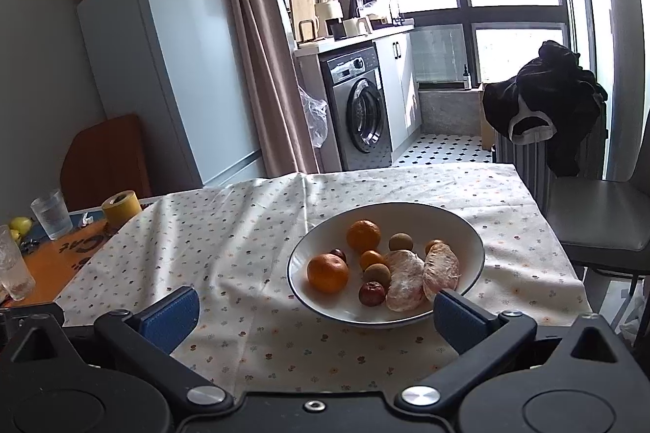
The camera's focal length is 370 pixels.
Against the yellow tape roll as a reference, what is the depth of the small orange at <327, 272> relative to the camera? Choose farther or closer.
[a] closer
[b] farther
-> a
If the robot picked up the yellow tape roll and carried it over to the small orange at <327, 272>, would it move up or down in the image?
[a] up
[b] down
-> b
Which direction, right or left, would a robot push the yellow tape roll to get it to the small orange at <327, 272>?
[a] right
[b] left
-> a
camera-relative depth of the yellow tape roll versus the white bowl at <425, 223>: closer or farther?
[a] closer
[b] farther
-> b
From the camera's view, to reach the white bowl at <425, 223>, which way must the small orange at <327, 272> travel horizontally?
[a] left
[b] right
-> b
